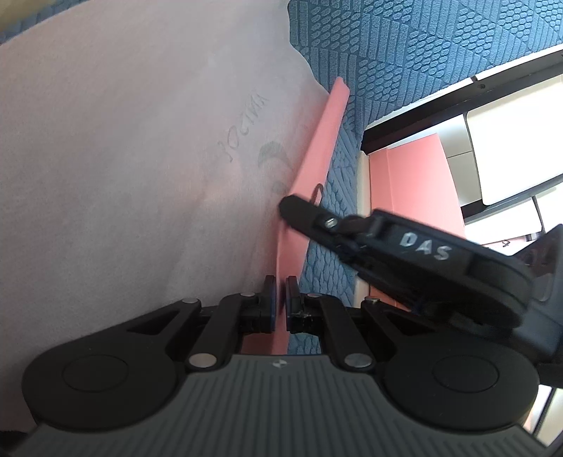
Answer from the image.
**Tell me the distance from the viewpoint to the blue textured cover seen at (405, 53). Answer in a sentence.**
From where the picture was taken, the blue textured cover seen at (405, 53) is about 11.0 in away.

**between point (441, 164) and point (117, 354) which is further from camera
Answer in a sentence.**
Of point (441, 164) and point (117, 354), the camera is farther from point (441, 164).

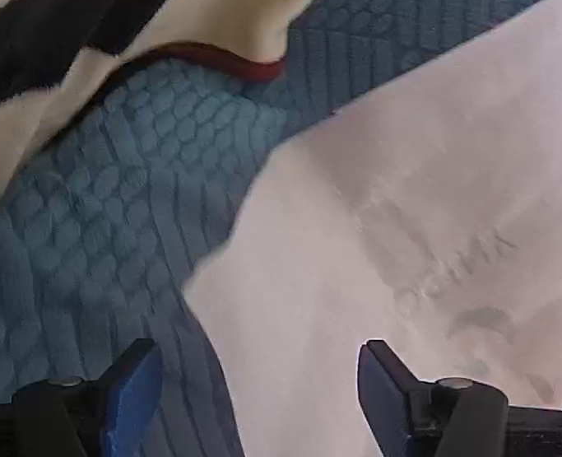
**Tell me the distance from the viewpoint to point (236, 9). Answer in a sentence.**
From where the picture was taken, point (236, 9) is about 10.9 in away.

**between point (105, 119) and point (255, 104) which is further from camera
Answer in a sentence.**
Of point (105, 119) and point (255, 104), the camera is farther from point (255, 104).

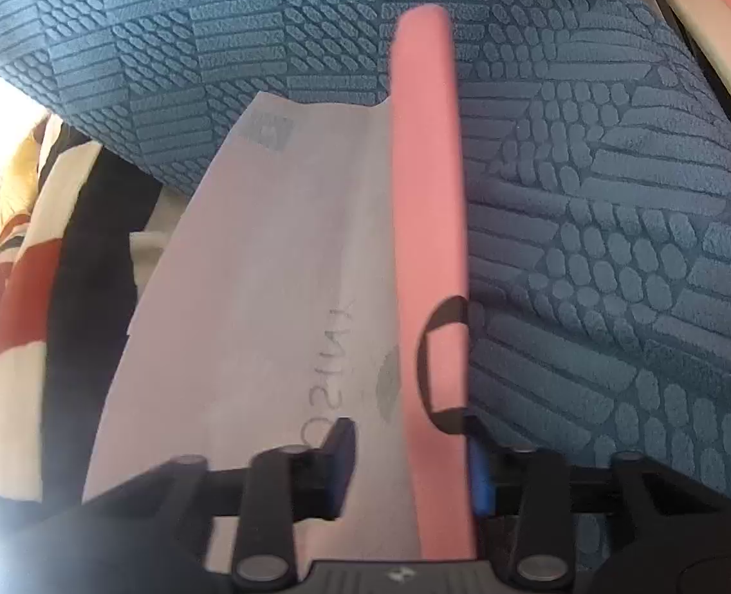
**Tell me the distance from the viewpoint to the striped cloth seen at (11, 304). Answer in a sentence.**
From where the picture was taken, the striped cloth seen at (11, 304) is about 11.8 in away.

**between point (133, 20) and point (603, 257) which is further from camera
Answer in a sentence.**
Of point (133, 20) and point (603, 257), the camera is farther from point (133, 20).

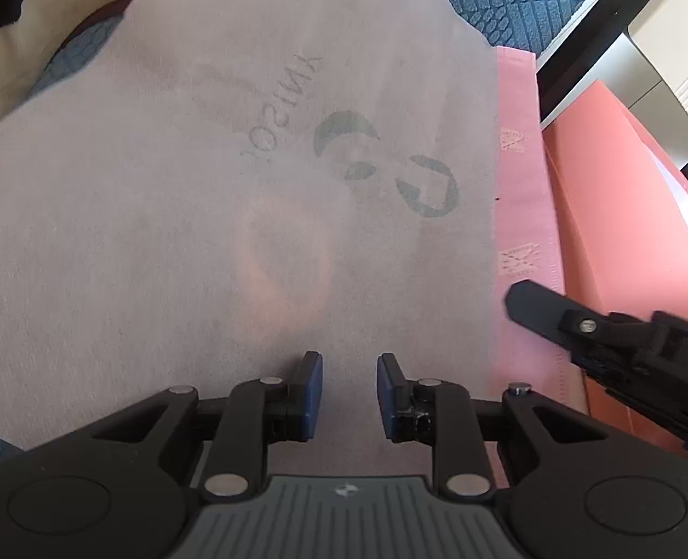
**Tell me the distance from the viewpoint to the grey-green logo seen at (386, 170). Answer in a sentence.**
From where the picture was taken, the grey-green logo seen at (386, 170) is about 8.6 in away.

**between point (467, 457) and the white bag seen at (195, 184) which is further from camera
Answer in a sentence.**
Of point (467, 457) and the white bag seen at (195, 184), the camera is farther from the white bag seen at (195, 184).

